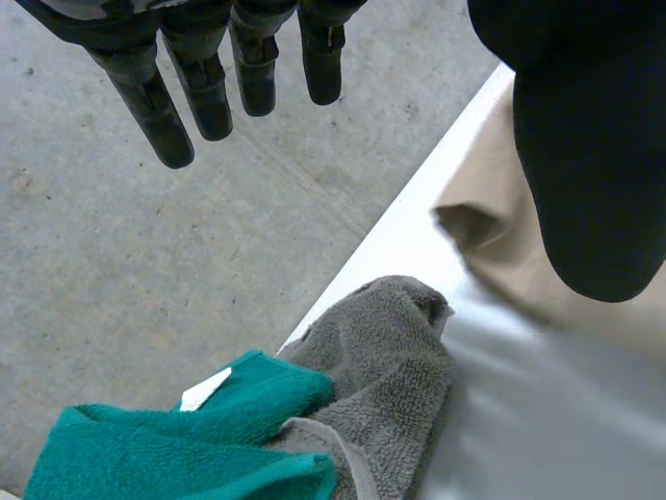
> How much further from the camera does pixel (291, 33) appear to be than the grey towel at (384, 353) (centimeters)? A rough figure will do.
Around 34 centimetres, I think.
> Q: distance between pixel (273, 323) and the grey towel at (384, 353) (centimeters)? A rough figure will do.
They're about 38 centimetres apart.
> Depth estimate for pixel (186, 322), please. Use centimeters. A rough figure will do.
Roughly 59 centimetres from the viewpoint.
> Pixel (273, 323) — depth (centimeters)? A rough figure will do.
Depth: 62 centimetres.
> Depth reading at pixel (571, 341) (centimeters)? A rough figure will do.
It's 22 centimetres away.
